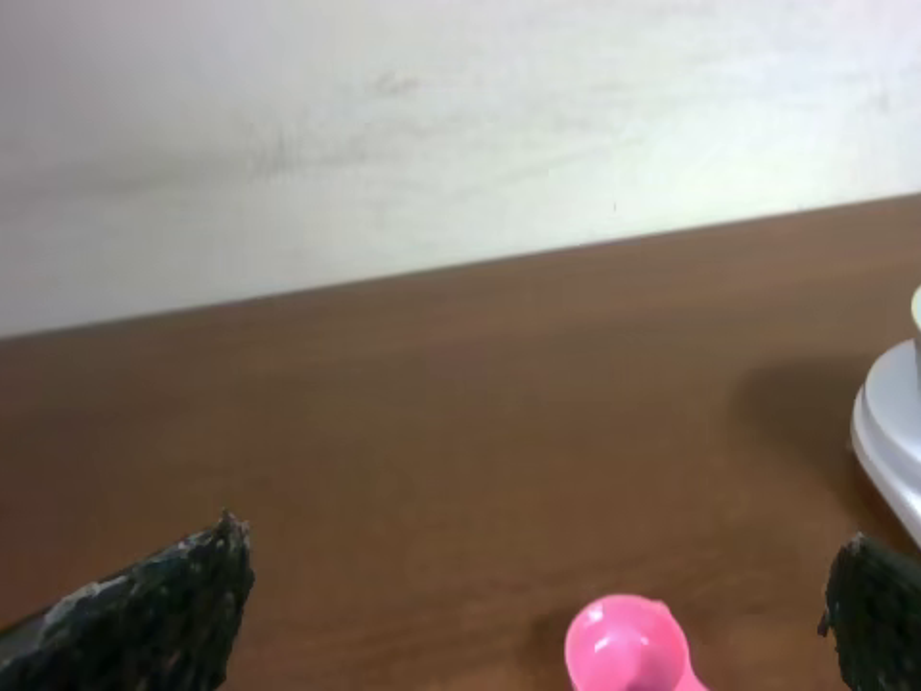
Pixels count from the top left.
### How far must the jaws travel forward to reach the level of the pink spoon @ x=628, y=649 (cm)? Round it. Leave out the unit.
10

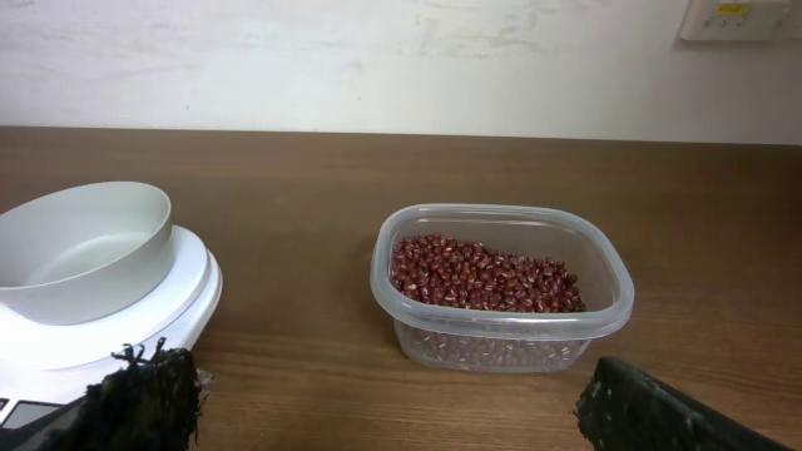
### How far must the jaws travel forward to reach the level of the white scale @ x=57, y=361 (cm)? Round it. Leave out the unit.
12

